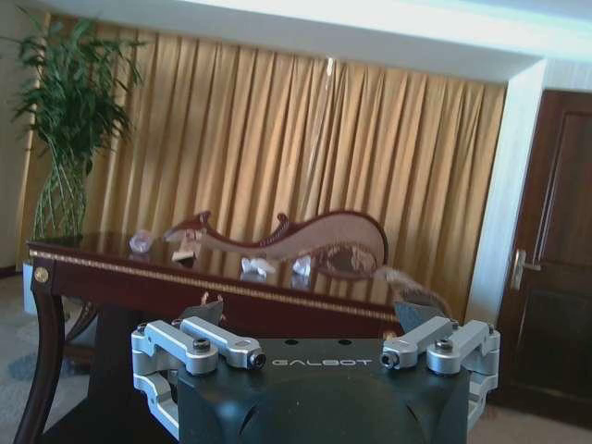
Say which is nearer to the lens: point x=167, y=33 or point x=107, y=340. Should be point x=107, y=340.
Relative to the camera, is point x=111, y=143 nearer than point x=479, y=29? no
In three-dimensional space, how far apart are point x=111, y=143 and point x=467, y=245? Estimated: 10.8 feet.
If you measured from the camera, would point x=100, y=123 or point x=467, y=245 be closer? Point x=100, y=123 is closer.
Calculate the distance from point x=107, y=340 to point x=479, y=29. Looks like 9.1 feet.
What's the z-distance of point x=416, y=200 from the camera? Looks like 10.5 feet.
